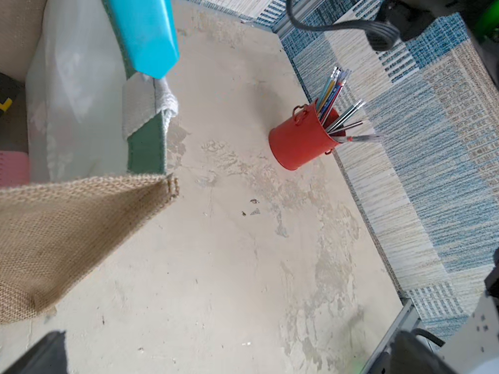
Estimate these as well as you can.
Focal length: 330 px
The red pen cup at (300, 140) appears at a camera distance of 0.625 m.
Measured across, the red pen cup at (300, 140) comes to 0.109 m.
